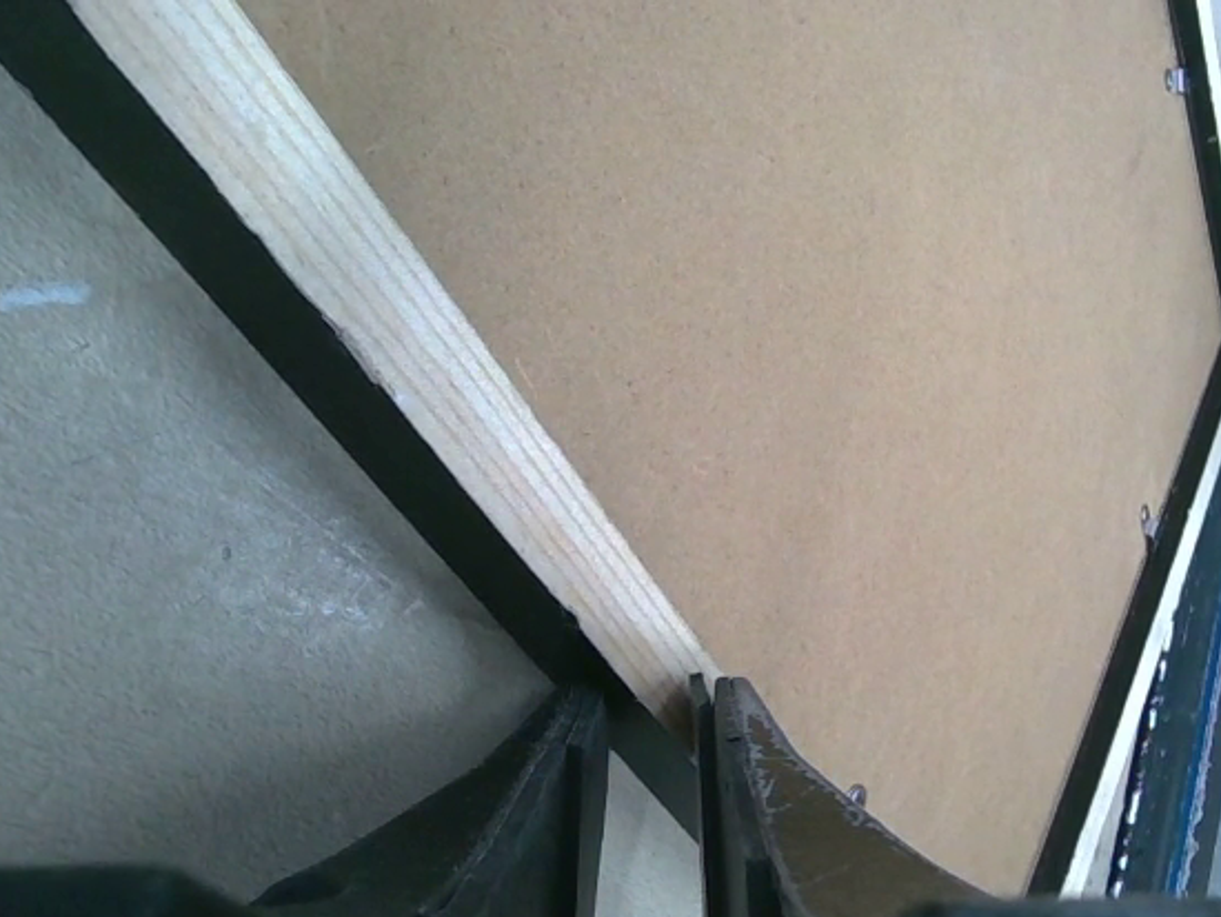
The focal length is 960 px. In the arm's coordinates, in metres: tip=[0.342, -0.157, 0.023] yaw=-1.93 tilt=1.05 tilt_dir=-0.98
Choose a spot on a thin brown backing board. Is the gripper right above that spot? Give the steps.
Thin brown backing board: at (804, 232)
Going straight down, the gripper lands at: (654, 703)
Gap right in the picture ≈ 0.046 m
Gap up in the picture ≈ 0.083 m
Picture right, in the arm's axes = (cos(yaw), sin(yaw)) = (cos(-1.93), sin(-1.93)) = (-0.352, -0.936)
Picture up, in the arm's axes = (-sin(yaw), cos(yaw)) = (0.936, -0.352)
Move = gap right × picture right + gap up × picture up = 0.046 × (-0.352, -0.936) + 0.083 × (0.936, -0.352) = (0.061, -0.072) m
New position = tip + move = (0.342, -0.157) + (0.061, -0.072) = (0.403, -0.229) m
Distance to move = √(0.061² + (-0.072)²) = 0.094 m
Lined up (within 0.02 m)? 0.094 ≥ 0.02, so no
